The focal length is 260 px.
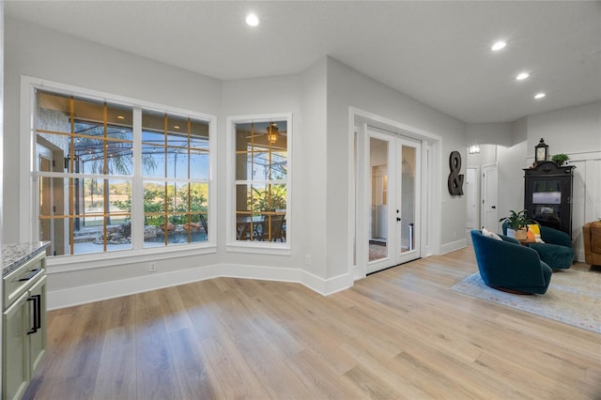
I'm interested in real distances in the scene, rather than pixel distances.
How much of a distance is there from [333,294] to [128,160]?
3.04 m

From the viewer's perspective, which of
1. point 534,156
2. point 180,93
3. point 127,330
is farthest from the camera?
point 534,156

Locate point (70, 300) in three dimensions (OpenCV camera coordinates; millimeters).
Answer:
(-2460, 1082, 2750)

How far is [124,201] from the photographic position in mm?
3180

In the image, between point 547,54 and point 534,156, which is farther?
point 534,156

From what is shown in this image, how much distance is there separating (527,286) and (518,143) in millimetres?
4272

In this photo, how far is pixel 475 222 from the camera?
6.89 metres

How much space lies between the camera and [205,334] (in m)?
2.26

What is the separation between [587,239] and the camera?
404cm

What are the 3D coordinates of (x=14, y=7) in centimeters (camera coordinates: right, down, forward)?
(-264, -177, 237)

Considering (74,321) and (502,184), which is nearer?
(74,321)

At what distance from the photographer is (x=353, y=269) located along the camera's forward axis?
11.9 ft

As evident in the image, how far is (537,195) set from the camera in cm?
482

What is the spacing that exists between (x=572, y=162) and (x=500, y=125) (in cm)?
156

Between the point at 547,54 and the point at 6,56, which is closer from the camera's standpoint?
the point at 6,56

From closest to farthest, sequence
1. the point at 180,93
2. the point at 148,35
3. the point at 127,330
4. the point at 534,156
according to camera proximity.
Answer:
the point at 127,330 < the point at 148,35 < the point at 180,93 < the point at 534,156

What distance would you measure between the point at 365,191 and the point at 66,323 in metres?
3.67

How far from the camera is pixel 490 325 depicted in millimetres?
2428

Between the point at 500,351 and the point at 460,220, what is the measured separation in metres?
4.11

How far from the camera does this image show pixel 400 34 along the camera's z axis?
8.86ft

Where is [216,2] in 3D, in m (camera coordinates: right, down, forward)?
(-0.75, -1.76, 2.29)

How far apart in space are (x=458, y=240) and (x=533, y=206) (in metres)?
1.43

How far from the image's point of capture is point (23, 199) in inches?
100
